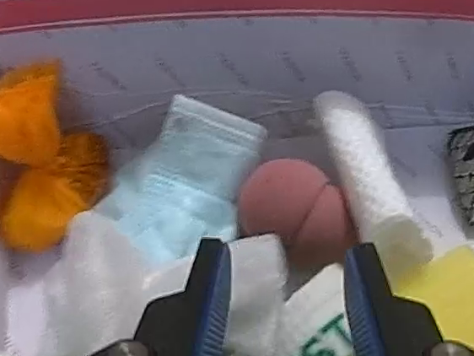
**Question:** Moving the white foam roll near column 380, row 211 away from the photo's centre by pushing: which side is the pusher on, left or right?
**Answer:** left

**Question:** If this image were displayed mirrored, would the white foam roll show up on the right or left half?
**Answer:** left

